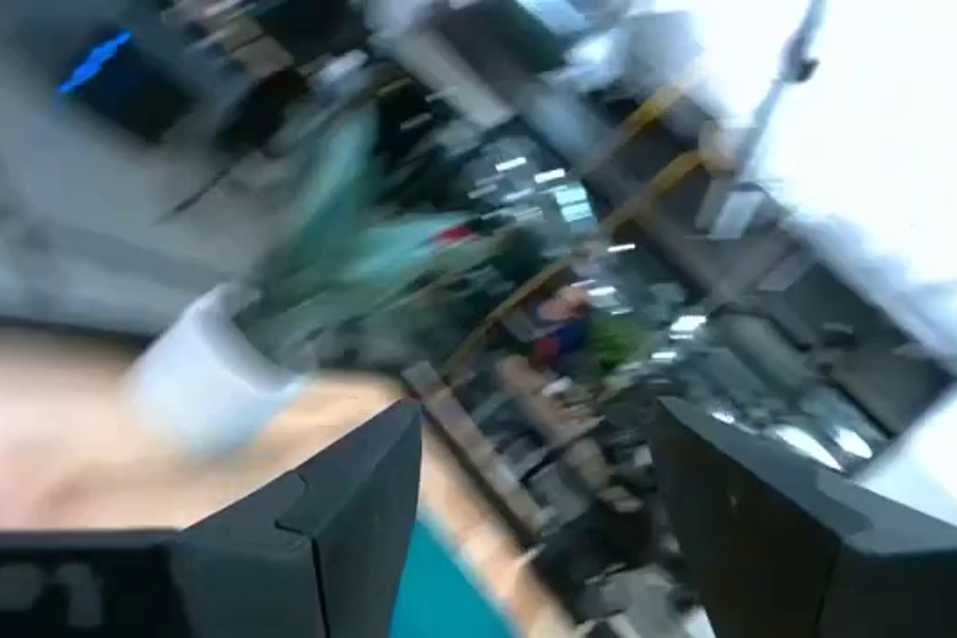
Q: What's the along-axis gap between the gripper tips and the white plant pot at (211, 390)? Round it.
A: 24 cm
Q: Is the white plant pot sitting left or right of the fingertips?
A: left
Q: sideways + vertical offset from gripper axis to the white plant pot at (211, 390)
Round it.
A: left 19 cm, down 11 cm
